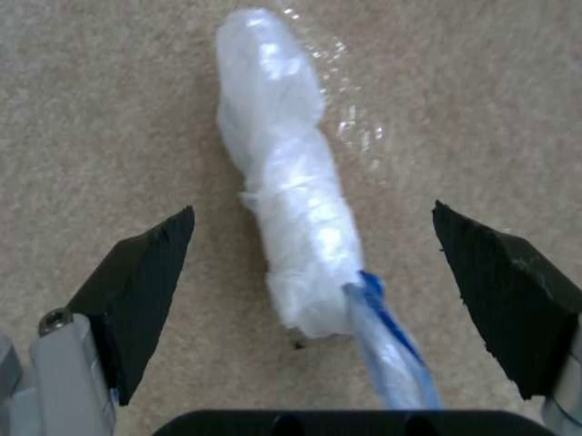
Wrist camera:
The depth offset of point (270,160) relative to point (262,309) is -4 cm.
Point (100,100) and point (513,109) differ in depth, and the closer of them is point (100,100).
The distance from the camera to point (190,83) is 19 cm.
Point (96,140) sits 18 cm from the camera.
